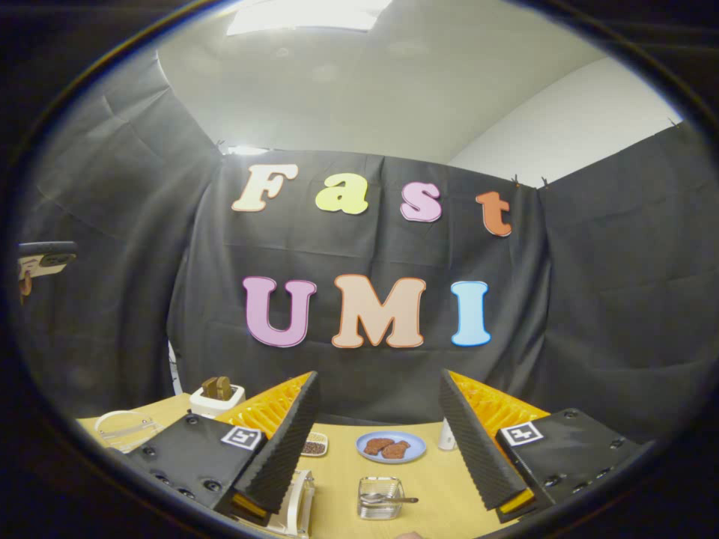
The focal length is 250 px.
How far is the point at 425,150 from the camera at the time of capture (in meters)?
2.17

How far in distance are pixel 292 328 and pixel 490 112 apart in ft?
7.60

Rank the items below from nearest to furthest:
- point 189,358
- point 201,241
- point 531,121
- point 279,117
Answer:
1. point 189,358
2. point 201,241
3. point 531,121
4. point 279,117

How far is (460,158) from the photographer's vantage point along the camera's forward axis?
2189 millimetres

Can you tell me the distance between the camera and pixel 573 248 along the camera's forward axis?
2.529 feet

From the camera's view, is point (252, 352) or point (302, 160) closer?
point (252, 352)

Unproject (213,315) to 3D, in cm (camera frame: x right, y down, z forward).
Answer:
(-60.9, 20.9, 87.4)

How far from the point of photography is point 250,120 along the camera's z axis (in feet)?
5.32

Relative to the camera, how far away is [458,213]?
103.9 centimetres

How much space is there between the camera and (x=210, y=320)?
34.22 inches

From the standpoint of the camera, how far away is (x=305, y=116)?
66.27 inches

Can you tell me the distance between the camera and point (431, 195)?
1.06 metres

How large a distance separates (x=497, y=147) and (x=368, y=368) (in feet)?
6.72

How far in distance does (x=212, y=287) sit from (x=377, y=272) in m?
0.70

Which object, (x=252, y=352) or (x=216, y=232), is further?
(x=216, y=232)

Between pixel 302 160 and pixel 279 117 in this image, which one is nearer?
pixel 302 160

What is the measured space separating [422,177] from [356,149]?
1.42m

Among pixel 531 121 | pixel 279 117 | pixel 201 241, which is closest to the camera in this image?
pixel 201 241

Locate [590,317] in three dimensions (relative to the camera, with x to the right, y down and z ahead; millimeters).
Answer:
(892, 203, 616)

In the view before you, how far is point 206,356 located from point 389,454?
816 mm

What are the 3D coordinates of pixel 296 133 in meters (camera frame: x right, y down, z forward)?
(-0.608, -1.439, 1.891)

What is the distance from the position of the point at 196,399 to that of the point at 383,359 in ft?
2.17

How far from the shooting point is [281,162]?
110.7 cm
